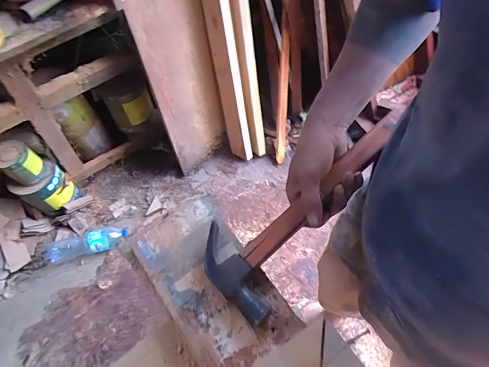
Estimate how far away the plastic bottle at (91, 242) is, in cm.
126.6
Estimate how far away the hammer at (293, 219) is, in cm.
42.2
